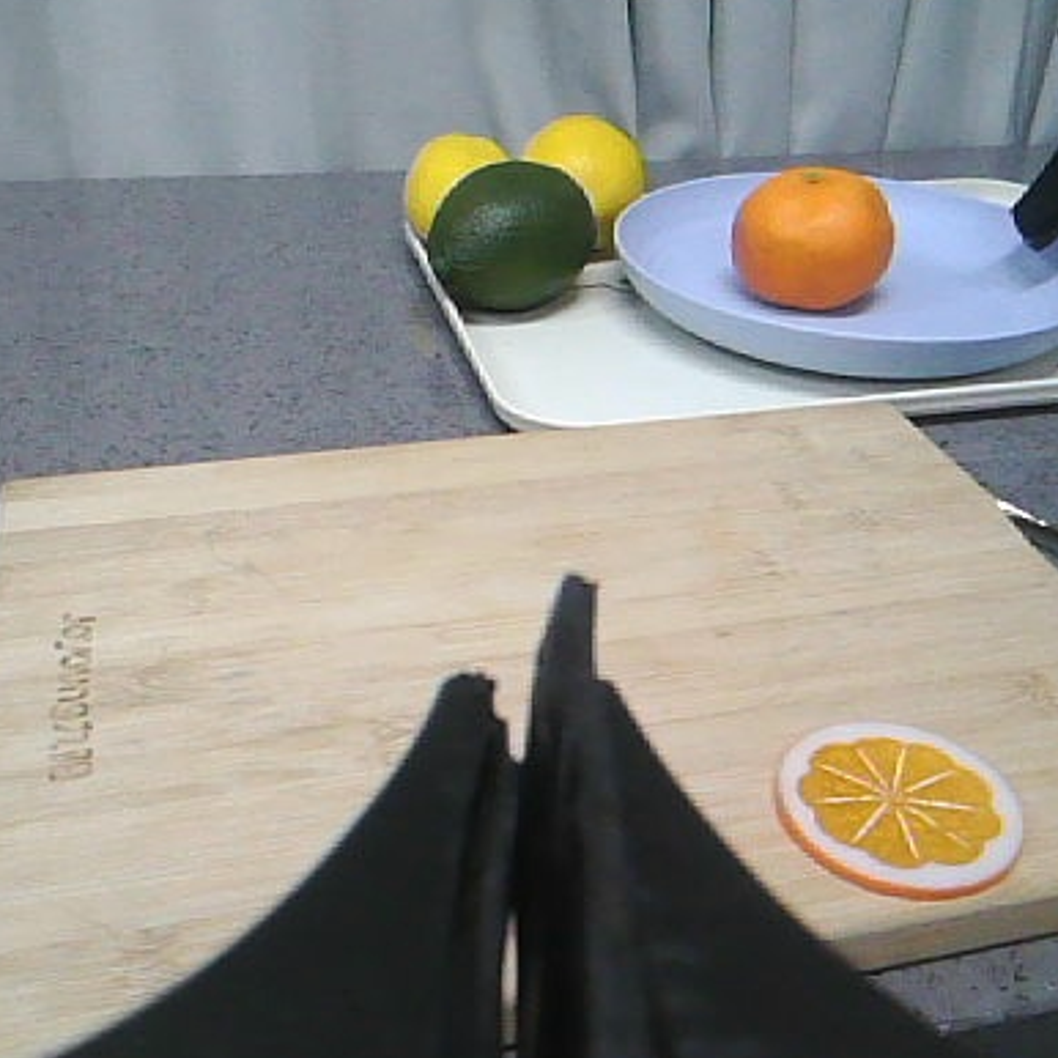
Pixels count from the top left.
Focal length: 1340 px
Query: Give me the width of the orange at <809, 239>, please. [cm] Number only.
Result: 7.0
